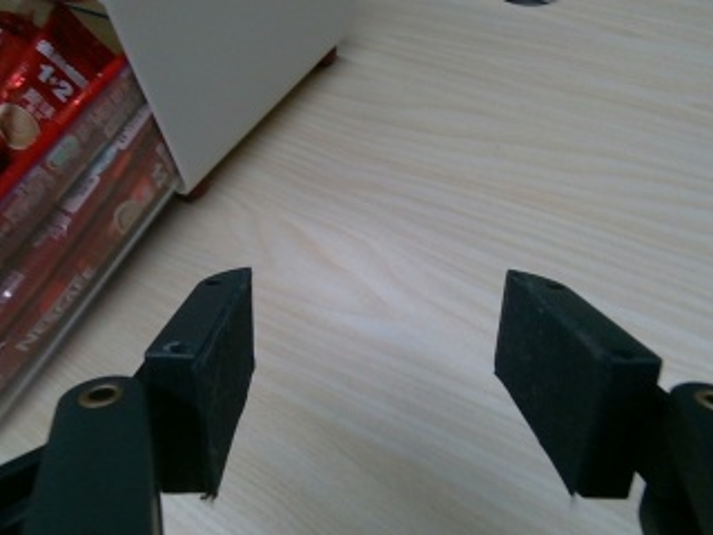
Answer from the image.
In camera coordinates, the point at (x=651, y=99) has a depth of 27.0 centimeters.
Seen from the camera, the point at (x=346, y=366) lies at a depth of 18.7 centimeters.
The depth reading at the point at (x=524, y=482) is 16.2 centimeters.
